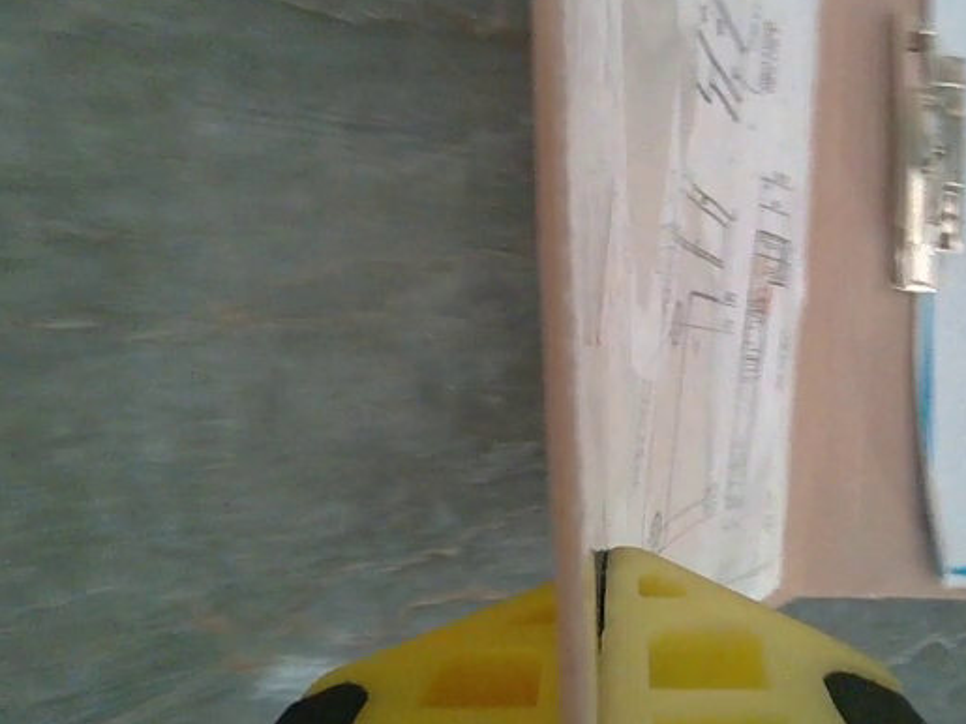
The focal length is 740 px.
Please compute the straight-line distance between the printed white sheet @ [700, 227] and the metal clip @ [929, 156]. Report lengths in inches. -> 3.6 inches
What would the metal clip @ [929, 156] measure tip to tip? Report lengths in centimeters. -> 9.5 centimeters
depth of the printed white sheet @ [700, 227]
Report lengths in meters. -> 0.233 meters
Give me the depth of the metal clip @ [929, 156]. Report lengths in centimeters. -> 25.5 centimeters
